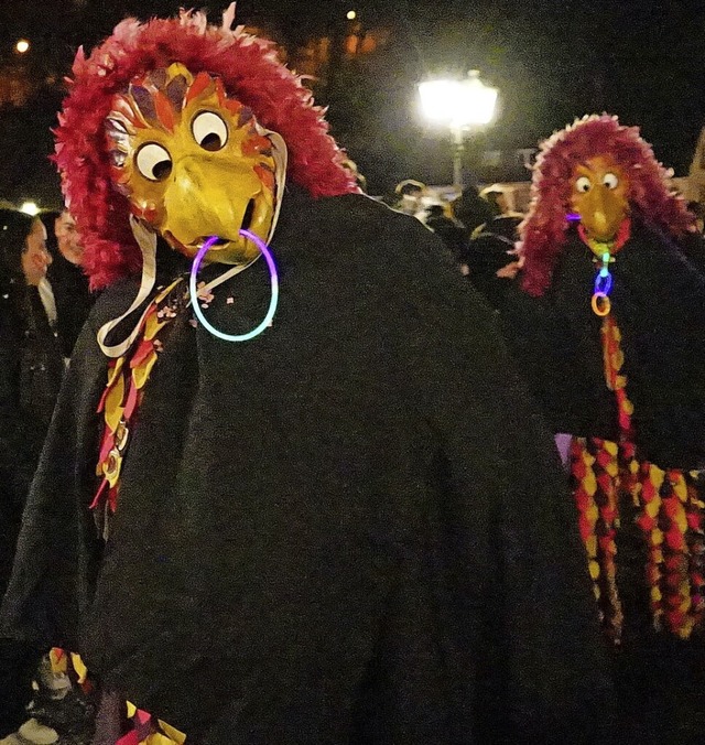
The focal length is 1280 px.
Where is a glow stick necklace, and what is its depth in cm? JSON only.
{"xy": [272, 279], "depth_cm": 206.9}
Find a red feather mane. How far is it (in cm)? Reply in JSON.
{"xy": [197, 54], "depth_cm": 219.0}
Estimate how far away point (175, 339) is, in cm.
214.8
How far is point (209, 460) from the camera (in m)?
2.011
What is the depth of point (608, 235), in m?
3.033
